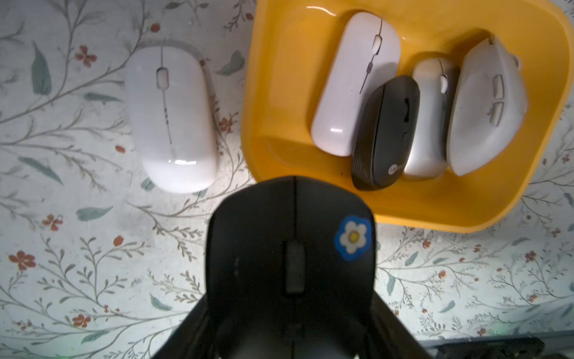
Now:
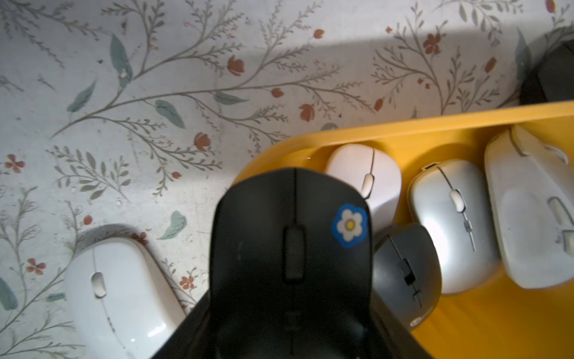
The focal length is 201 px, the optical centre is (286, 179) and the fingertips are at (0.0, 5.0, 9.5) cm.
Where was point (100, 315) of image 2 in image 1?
[158, 105]
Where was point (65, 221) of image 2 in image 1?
[133, 21]
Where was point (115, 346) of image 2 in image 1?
[165, 139]
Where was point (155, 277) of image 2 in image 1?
[208, 101]
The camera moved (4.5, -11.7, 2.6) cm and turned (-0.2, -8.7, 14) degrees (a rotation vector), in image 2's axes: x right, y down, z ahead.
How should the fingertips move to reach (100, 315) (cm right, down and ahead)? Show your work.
In image 1: (158, 105)
Lens distortion: small
Without the rotation = (158, 105) rotated by (0.2, 8.7, -14) degrees = (185, 137)
Disparity in y = 137 - 315 = -178 px
Pixels from centre = 137 - 179 = -42 px
Depth = (focal length · move down - pixels from centre · move ahead) / disparity = (201 · (-11.7) - (-42) · 2.6) / (-178) = (-2351.7 - (-109.2)) / (-178) = -2242.5 / (-178) = 12.6 cm
Right of the camera ≈ -11.7 cm
Down from the camera ≈ 8.0 cm
Offset = (right, down, depth) - fingertips = (-11.7, 8.0, 12.6) - (0.0, 5.0, 9.5) = (-11.7, 3.0, 3.1) cm
Between the fingers? no
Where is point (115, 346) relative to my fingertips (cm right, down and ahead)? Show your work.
In image 1: (165, 139)
Lens distortion: small
Without the rotation = (165, 139) rotated by (0.2, 8.7, -14) degrees = (198, 166)
Disparity in y = 166 - 346 = -180 px
Pixels from centre = 166 - 179 = -13 px
Depth = (focal length · move down - pixels from centre · move ahead) / disparity = (201 · (-11.7) - (-13) · 2.6) / (-180) = (-2351.7 - (-33.8)) / (-180) = -2317.9 / (-180) = 12.9 cm
Right of the camera ≈ -11.0 cm
Down from the camera ≈ 10.1 cm
Offset = (right, down, depth) - fingertips = (-11.0, 10.1, 12.9) - (0.0, 5.0, 9.5) = (-11.0, 5.1, 3.4) cm
Between the fingers? no
